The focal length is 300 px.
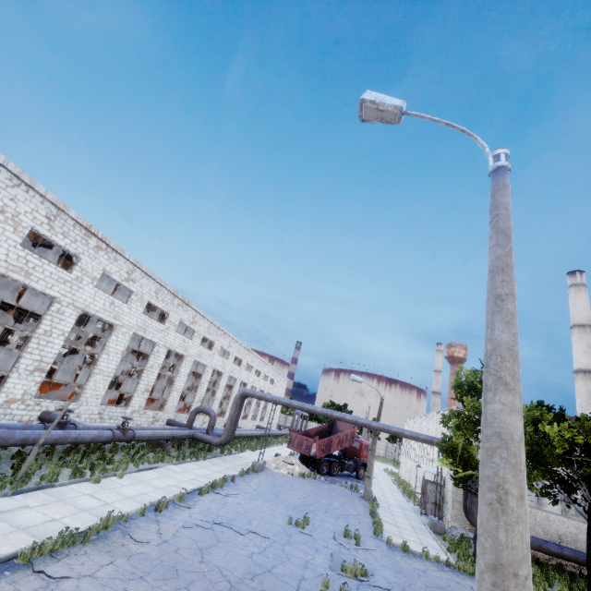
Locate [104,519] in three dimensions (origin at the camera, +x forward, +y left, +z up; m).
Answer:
(8.72, 5.63, -6.61)

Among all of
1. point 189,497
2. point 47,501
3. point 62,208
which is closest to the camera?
point 47,501

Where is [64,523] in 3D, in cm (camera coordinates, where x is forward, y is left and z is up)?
(848, 664, -653)

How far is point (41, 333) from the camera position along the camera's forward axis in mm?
15477

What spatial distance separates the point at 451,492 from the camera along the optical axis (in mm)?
20594

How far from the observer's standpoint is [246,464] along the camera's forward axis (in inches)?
909

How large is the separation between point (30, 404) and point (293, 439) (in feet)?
65.7

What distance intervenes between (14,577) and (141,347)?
149ft

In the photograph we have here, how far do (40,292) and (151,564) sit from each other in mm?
14082

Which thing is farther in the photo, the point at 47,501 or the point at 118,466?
the point at 118,466

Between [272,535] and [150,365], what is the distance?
16696mm

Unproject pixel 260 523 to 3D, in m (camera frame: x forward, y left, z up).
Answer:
(12.32, 1.44, -9.49)

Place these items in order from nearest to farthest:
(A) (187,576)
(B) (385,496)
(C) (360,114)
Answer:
1. (C) (360,114)
2. (A) (187,576)
3. (B) (385,496)

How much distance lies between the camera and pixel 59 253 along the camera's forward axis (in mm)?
23109

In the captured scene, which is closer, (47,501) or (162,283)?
(47,501)

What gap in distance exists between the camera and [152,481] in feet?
45.1

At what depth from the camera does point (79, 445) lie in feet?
53.3

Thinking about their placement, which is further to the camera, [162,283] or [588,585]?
[162,283]

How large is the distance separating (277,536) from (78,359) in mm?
21756

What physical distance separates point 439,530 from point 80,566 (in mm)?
19319

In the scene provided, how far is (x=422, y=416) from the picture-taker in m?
33.8

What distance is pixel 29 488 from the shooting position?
9633 millimetres

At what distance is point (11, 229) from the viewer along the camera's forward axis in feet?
44.5
